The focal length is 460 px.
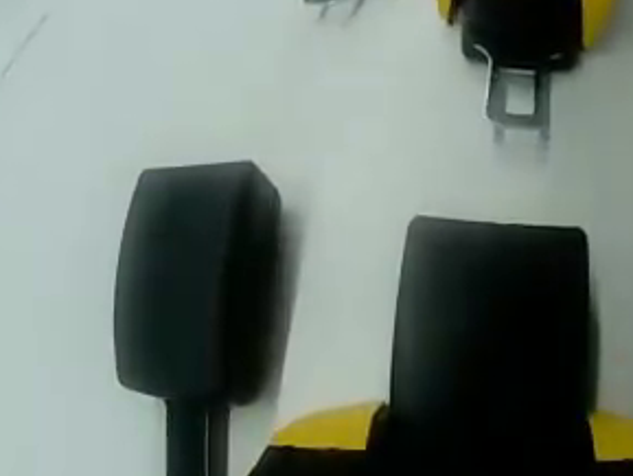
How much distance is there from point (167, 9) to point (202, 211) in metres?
0.187

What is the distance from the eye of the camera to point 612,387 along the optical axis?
109mm

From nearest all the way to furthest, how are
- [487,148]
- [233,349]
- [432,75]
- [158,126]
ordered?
1. [233,349]
2. [487,148]
3. [432,75]
4. [158,126]

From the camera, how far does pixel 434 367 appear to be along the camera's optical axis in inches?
3.95

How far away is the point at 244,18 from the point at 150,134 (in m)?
0.081

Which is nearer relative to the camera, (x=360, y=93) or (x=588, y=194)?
(x=588, y=194)

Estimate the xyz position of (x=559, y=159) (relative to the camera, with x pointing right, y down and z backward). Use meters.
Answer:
(0.084, -0.027, -0.144)

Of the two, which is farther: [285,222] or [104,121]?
[104,121]

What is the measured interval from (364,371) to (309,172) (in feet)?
0.245

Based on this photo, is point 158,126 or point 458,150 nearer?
point 458,150

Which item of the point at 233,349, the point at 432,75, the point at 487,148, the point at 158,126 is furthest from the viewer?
the point at 158,126

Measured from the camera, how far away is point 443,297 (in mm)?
105

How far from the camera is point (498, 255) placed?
0.342 feet

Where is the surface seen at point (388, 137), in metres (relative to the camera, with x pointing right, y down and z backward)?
(0.026, -0.037, -0.168)

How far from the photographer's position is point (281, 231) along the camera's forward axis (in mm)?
162

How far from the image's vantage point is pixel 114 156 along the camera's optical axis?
20.6 centimetres

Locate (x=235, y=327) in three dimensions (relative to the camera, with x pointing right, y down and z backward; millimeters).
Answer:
(-25, 26, -135)

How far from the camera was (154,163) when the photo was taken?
0.196 meters

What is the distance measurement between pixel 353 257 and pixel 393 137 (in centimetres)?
4.9

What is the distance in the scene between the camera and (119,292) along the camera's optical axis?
138mm

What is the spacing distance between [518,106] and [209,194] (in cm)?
11.6

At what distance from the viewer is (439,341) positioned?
4.01 inches
